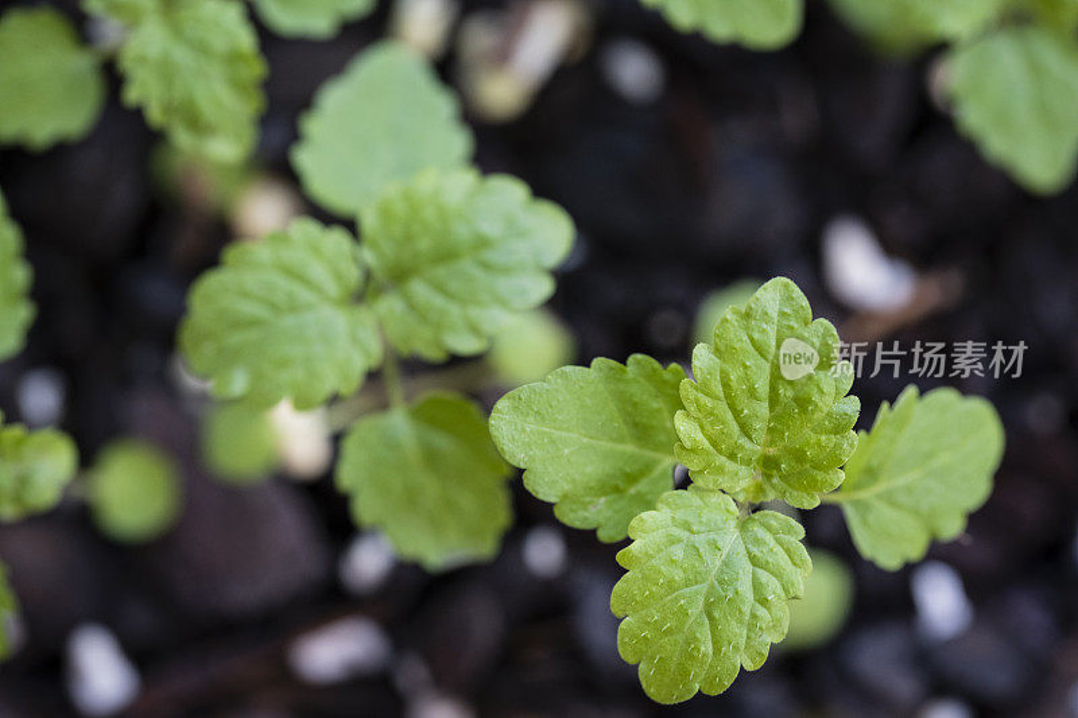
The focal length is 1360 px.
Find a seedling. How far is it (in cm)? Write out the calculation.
Pixel: (733, 473)
Opposite edges: (539, 497), (1000, 445)
Span in pixels = √((1000 - 539)² + (497 - 445)²) = 464 px
Physical span ≈ 1.9 cm
Depth = focal length × physical span / span in pixels = 1360 × 1.9 / 464 = 5.6 cm
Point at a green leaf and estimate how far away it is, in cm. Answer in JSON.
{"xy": [770, 402], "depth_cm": 5.6}
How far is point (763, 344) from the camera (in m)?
0.054
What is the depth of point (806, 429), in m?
0.055
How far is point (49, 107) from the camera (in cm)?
7.4
